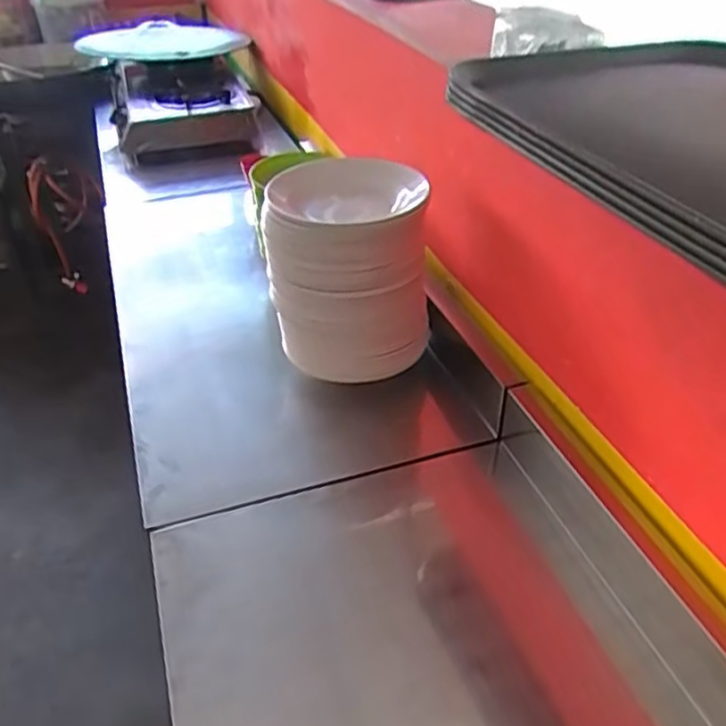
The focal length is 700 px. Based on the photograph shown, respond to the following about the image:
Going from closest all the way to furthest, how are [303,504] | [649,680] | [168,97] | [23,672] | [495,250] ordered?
[649,680]
[303,504]
[495,250]
[23,672]
[168,97]

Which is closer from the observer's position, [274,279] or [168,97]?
[274,279]

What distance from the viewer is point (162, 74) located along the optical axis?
1.956 metres

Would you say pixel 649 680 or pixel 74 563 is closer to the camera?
pixel 649 680

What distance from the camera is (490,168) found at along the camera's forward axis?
2.967 ft

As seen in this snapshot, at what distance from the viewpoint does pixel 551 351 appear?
922mm

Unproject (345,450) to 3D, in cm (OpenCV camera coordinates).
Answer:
(-2.7, 13.4, 107.2)

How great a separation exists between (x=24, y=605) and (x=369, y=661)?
146.8 centimetres

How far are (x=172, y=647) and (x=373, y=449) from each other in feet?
1.454

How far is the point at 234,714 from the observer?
2.265 ft

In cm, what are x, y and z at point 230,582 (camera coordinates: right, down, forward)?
(-15.1, 25.1, 80.1)

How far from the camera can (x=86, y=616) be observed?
5.913ft

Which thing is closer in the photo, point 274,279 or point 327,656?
point 327,656

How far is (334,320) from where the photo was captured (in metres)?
1.020

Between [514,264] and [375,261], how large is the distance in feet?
0.645

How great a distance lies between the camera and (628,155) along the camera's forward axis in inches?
35.27

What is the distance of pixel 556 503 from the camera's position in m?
0.922

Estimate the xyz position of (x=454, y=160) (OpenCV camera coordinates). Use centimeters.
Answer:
(13.2, -29.1, 100.9)

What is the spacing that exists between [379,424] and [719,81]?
2.084 feet

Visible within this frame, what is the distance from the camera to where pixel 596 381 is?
0.811 meters

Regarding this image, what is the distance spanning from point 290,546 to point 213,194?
1219 millimetres

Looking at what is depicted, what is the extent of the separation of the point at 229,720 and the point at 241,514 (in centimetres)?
25.3

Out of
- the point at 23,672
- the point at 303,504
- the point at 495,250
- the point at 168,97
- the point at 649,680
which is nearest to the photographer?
the point at 649,680
